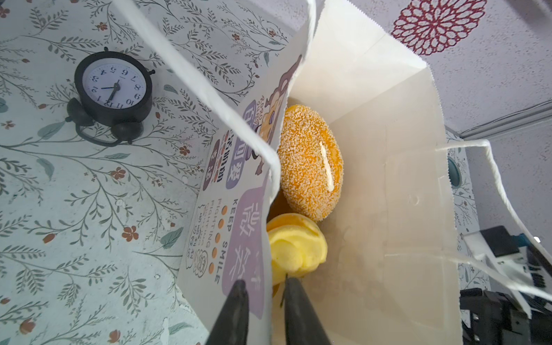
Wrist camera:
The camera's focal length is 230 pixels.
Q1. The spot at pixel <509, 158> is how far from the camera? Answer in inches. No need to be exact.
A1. I'd say 29 inches.

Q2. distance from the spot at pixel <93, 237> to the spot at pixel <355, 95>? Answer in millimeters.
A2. I get 335 millimeters.

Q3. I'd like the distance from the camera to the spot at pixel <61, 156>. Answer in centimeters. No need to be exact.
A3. It's 28 centimeters away.

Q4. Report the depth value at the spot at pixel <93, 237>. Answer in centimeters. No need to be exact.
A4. The spot at pixel <93, 237> sits about 28 centimeters away.

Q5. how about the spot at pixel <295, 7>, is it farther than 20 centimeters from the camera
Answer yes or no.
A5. Yes.

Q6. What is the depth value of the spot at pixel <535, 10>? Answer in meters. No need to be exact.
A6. Close to 0.46 meters.

